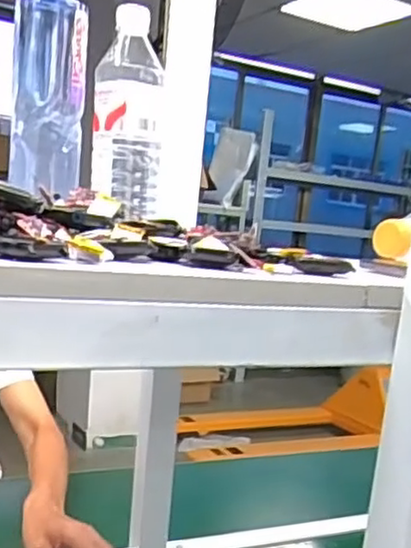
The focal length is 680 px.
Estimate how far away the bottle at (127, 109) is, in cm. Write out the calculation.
Endpoints: (136, 3), (126, 213)
Physical size ~ 20.9 cm
Apparent size = sqrt((136 - 126)**2 + (213 - 3)**2) = 210 px
Depth = focal length * physical size / apparent size = 680 * 20.9 / 210 = 67.7 cm
